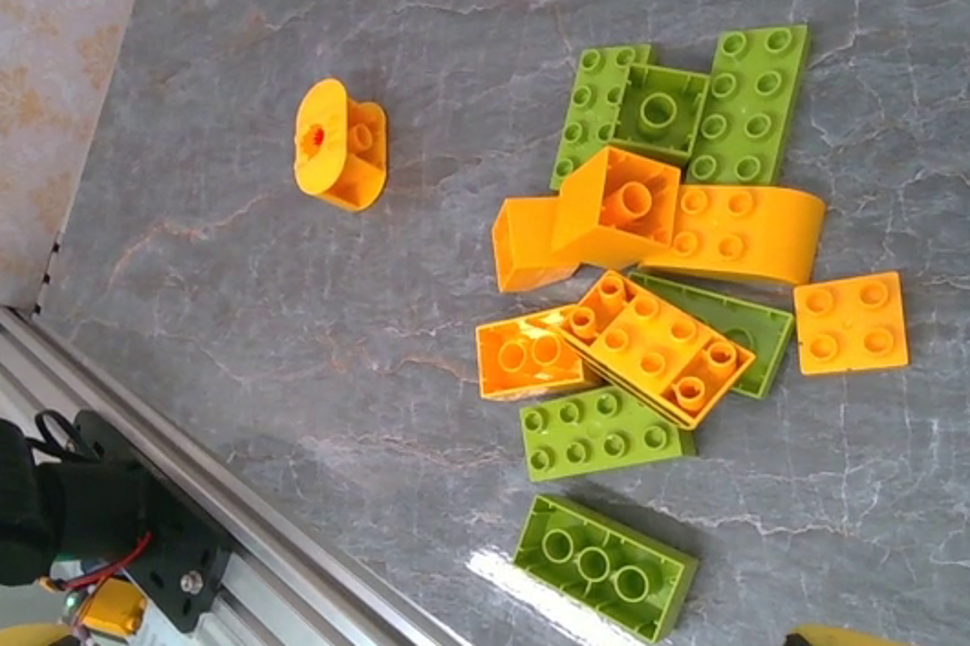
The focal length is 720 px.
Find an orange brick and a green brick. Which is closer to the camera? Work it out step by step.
Orange brick: at (850, 321), depth ≈ 24.0 cm
Green brick: at (603, 562), depth ≈ 27.9 cm
Compare the depths: 24.0 < 27.9
Answer: orange brick
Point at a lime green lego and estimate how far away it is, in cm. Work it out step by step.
Location: (603, 429)
Edge pixels: (598, 390), (613, 467)
Apparent size = √((613 - 598)² + (467 - 390)²) = 78 px
True size ≈ 3.0 cm
Depth = focal length · true size / apparent size = 720 · 3.0 / 78 = 27.7 cm
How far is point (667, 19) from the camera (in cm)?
30.2
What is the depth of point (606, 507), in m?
0.29
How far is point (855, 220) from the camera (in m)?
0.25
